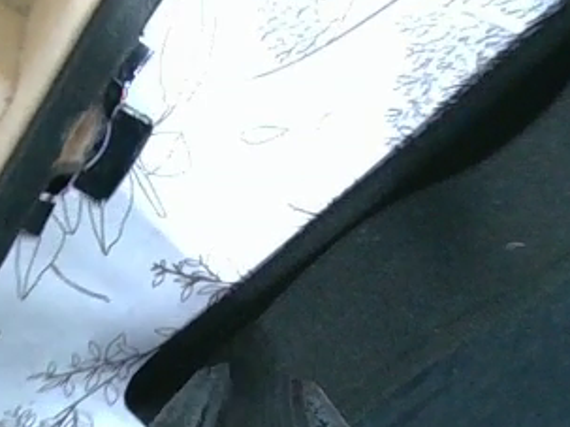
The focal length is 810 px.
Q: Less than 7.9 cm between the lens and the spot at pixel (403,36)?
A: no
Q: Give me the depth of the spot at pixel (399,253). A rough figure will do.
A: about 16 cm
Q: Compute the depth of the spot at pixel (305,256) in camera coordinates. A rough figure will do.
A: about 16 cm
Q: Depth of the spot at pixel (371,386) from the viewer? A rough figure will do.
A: about 16 cm
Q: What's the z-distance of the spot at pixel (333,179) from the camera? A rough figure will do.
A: about 15 cm
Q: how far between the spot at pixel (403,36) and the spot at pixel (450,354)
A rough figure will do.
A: about 7 cm
